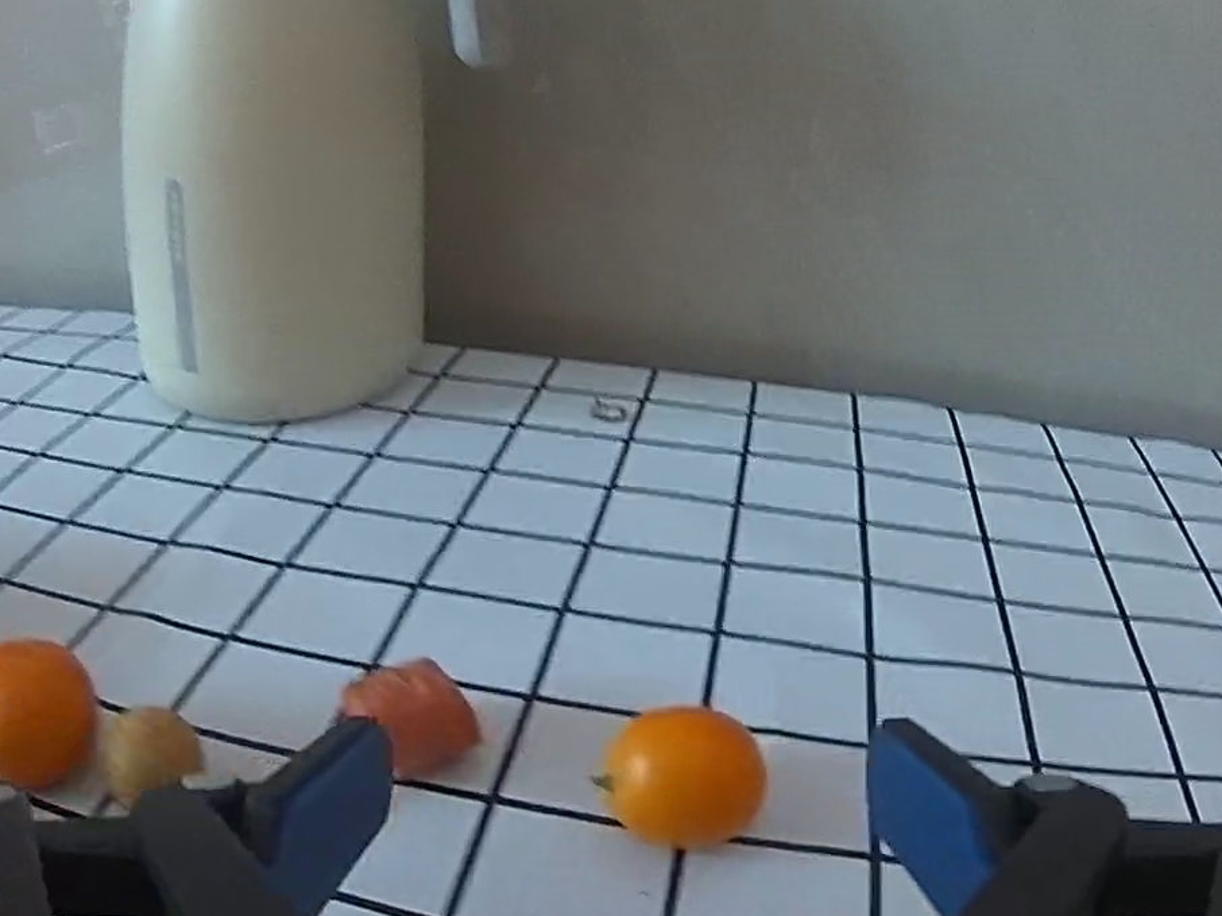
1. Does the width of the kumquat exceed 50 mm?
nope
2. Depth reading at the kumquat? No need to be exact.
214 mm
